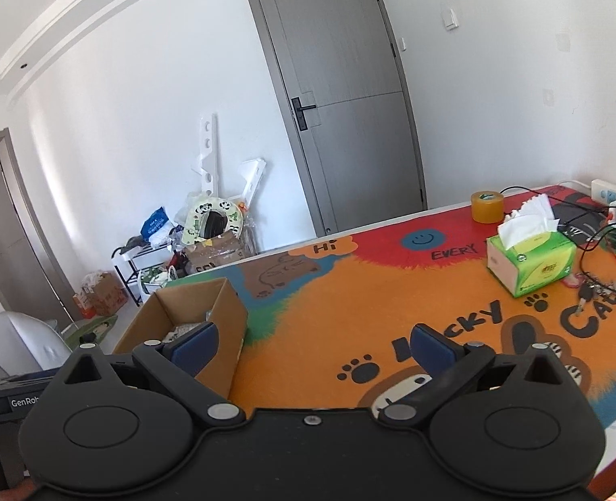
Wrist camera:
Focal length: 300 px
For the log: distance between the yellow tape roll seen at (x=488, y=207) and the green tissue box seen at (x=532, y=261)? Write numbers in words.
Twenty-six centimetres.
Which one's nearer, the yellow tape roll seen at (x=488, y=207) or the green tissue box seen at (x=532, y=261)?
The green tissue box.
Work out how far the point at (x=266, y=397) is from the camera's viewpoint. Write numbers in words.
Thirty-five centimetres.
